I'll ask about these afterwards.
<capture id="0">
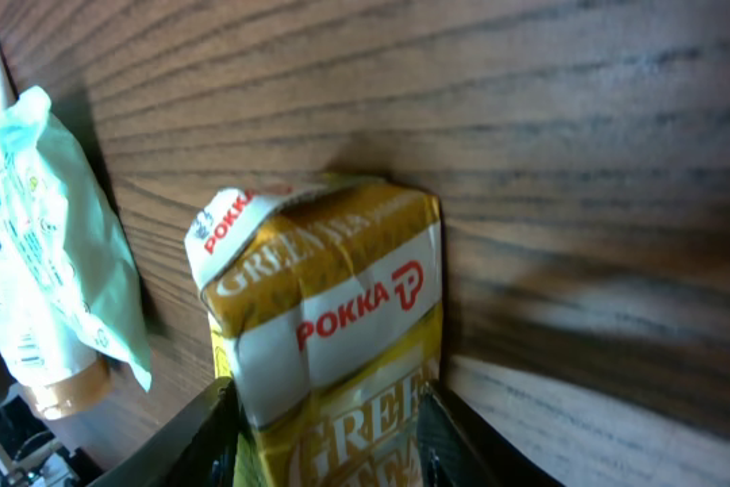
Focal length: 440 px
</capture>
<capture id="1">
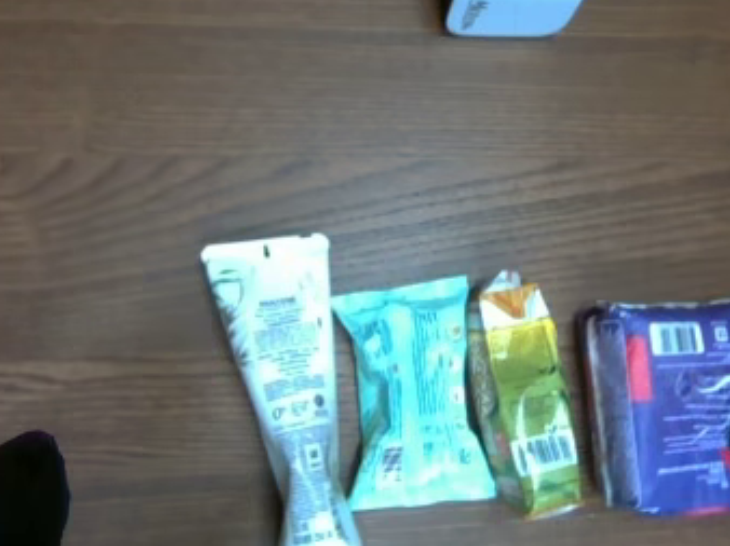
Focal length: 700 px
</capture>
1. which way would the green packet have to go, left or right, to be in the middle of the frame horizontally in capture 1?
Left
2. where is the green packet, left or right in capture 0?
Left
